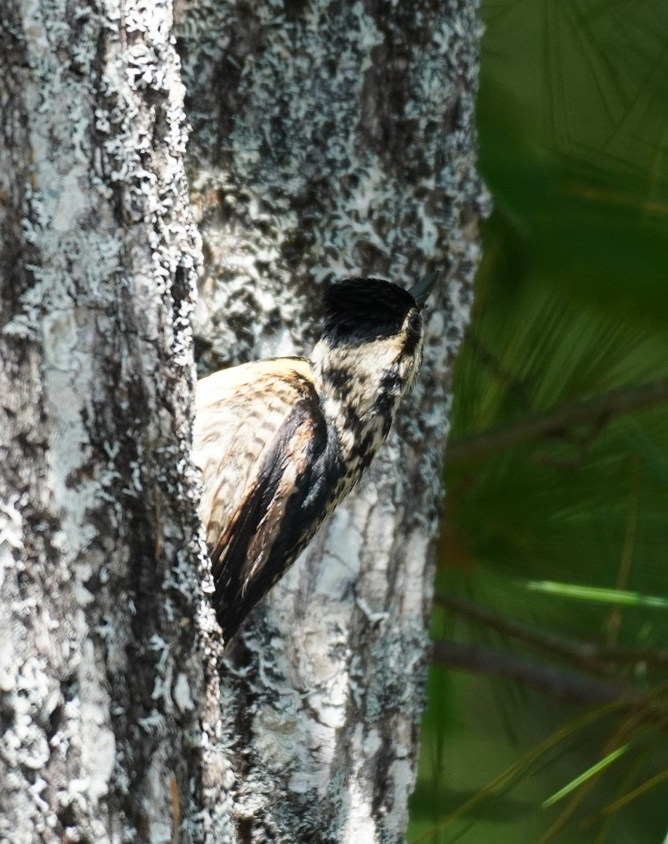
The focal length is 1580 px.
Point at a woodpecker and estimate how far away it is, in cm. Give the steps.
Location: (299, 434)
Edges: (214, 603), (431, 274)
Size in the image = sqrt((431 - 214)**2 + (603 - 274)**2) = 394 px
True size ~ 11.5 cm
Distance from the camera = focal length * true size / size in the image = 1580 * 11.5 / 394 = 46.1 cm
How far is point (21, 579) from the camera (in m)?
0.323
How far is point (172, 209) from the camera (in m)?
0.355
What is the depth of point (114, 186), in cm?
34.1
